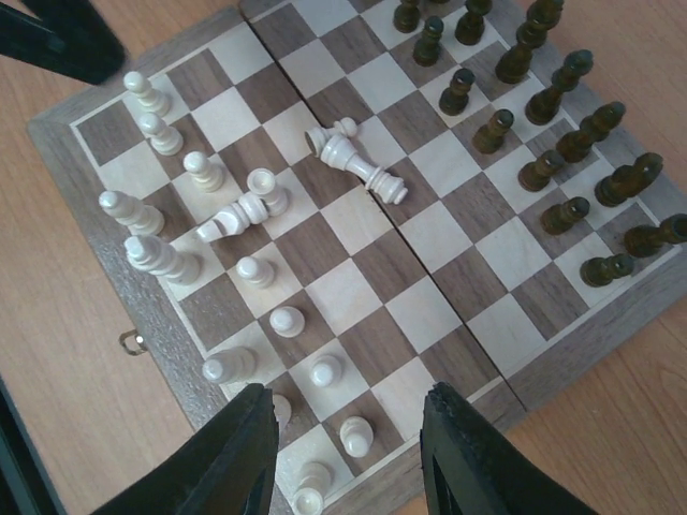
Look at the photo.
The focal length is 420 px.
Query: how much further forward from the gripper tips to the board located at (390, 297)
Result: 117 mm.
Query: how much further forward from the gripper tips to the pawn located at (490, 136)
Result: 158 mm.
Query: how much further forward from the gripper tips to the small metal latch
Result: 114 mm.
Query: Estimate the left/right move needed to align the gripper with the pawn located at (490, 136).
Result: Right 74 mm.
Query: Up or down from the gripper's aim in the wrist cam: how far to the pawn located at (490, 136)?
Result: Up 33 mm.
Query: Does aligning the hand with the board located at (390, 297) involve moving right? True or false?
Result: True.
